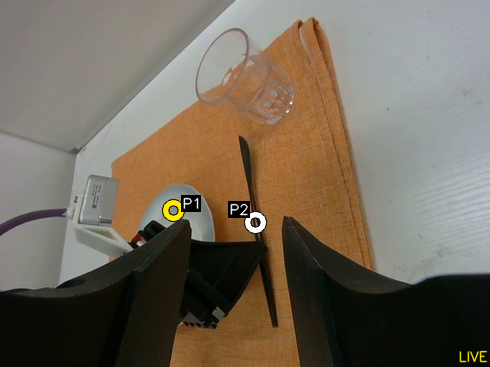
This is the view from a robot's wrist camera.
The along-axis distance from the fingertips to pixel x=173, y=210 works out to 6 inches.
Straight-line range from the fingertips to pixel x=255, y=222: 7 inches.
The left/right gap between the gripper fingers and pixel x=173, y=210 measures 4 inches left.
